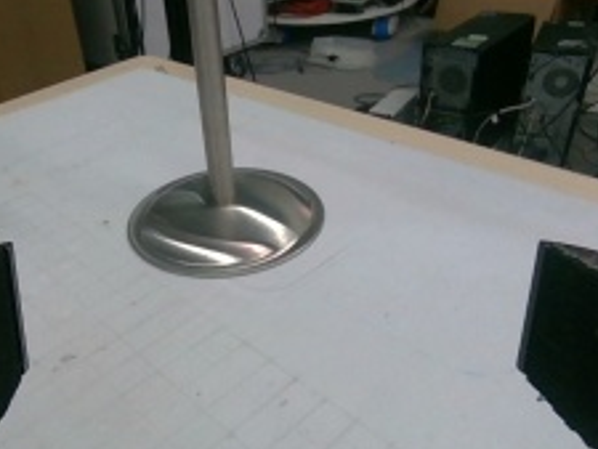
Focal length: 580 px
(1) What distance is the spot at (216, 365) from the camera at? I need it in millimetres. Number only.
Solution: 312
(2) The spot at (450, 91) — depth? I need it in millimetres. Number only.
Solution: 1749
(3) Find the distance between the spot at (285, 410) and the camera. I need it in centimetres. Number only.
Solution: 28.6
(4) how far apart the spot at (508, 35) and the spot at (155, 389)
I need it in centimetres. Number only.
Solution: 171.5
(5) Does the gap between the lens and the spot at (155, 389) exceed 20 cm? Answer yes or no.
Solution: yes
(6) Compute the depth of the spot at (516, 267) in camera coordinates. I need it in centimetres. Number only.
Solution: 38.2
